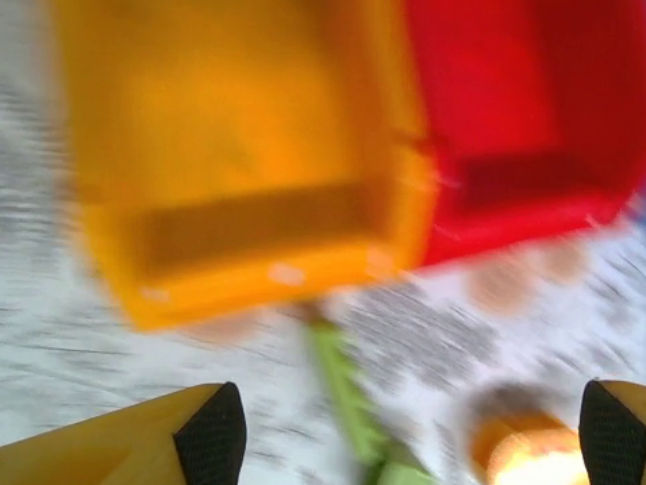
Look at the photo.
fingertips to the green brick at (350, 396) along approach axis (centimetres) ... 10.9
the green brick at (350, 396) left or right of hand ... left
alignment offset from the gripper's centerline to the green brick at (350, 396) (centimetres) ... left: 2.5; down: 10.7
